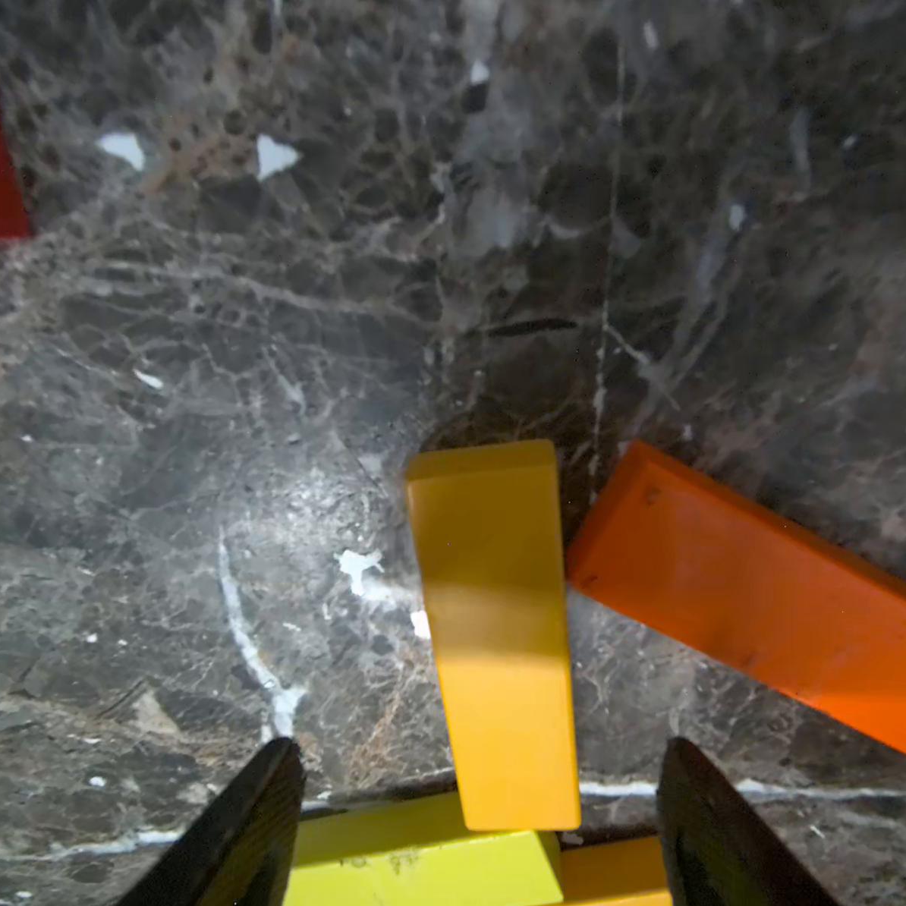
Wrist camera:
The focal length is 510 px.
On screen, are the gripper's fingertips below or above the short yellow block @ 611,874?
In the image, the gripper's fingertips are above the short yellow block @ 611,874.
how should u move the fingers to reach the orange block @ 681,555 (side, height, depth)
0.039 metres right, 0.029 metres up and 0.019 metres forward in the gripper frame.
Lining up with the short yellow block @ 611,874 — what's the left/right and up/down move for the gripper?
You'd go 0.037 metres right and 0.070 metres down.
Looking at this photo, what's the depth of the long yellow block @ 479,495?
Estimated at 0.095 metres.
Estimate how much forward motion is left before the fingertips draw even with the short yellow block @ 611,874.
0.017 metres.
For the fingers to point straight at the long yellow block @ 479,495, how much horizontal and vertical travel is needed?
0.000 metres right and 0.041 metres up, roughly.
